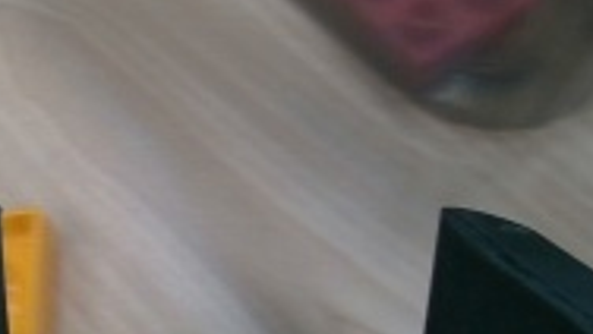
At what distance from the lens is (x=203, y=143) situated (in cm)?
16.4

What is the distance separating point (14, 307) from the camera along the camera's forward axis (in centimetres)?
13.2

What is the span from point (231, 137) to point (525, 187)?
6.5 centimetres

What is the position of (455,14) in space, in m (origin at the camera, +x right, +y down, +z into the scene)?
(0.034, -0.033, 0.163)

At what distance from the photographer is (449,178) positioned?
16.0 cm

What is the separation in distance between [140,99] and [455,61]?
0.076 m

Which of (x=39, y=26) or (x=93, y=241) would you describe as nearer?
(x=93, y=241)

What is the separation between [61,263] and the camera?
14.8 cm

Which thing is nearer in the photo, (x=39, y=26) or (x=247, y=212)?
(x=247, y=212)

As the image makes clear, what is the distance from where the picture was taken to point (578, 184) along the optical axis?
15.9 centimetres

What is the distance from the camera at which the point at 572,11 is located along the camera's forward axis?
18.0 centimetres

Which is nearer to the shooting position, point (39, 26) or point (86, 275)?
point (86, 275)

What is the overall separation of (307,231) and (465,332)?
61 mm

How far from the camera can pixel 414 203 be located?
157mm

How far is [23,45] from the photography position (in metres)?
0.179

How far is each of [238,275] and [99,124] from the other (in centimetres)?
5.3

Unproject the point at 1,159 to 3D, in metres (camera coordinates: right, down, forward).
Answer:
(-0.073, -0.002, 0.162)

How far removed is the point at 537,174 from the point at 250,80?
6.8 centimetres

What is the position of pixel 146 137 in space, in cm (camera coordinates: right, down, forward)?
(-3.7, -0.7, 16.5)

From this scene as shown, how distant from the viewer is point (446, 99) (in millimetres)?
170

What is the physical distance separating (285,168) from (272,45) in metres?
0.036
